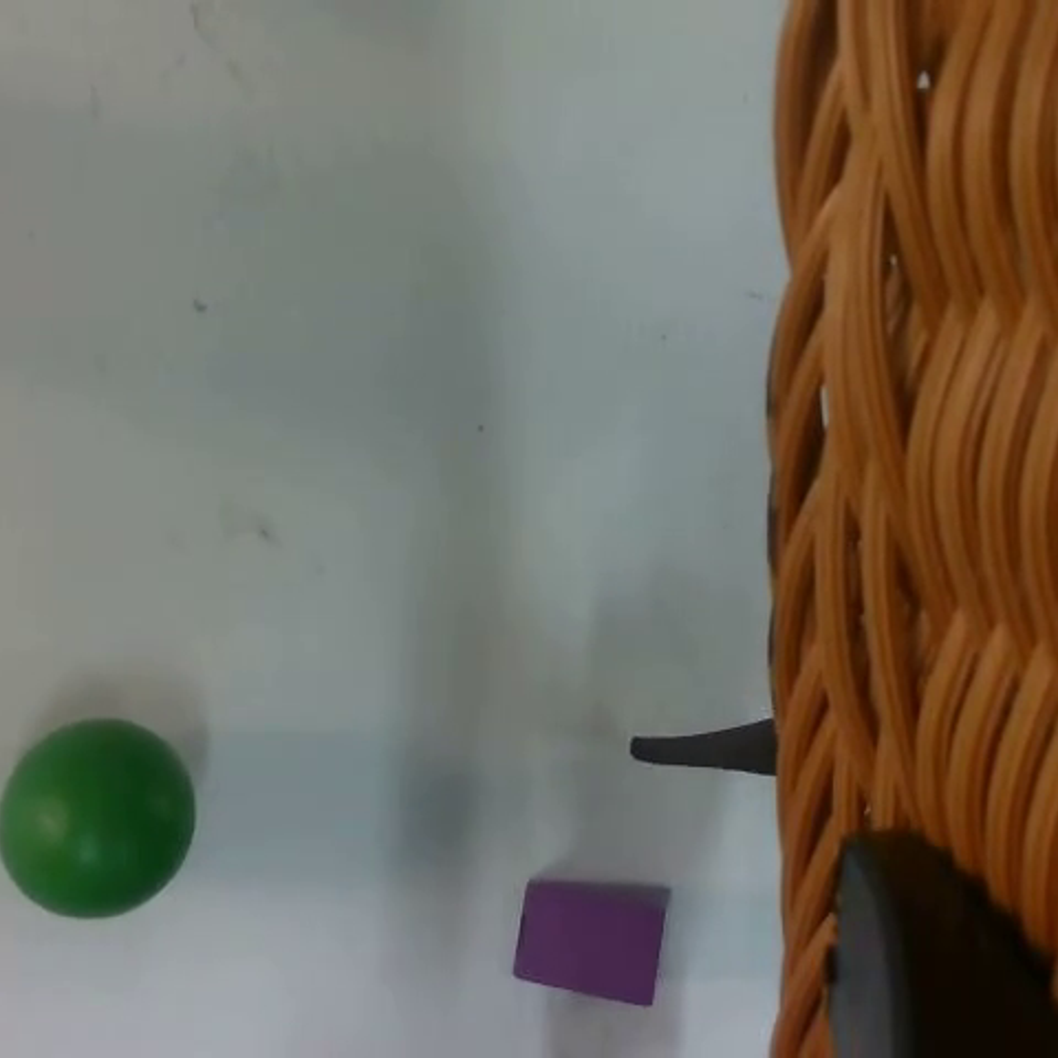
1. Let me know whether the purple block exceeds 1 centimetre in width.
Yes.
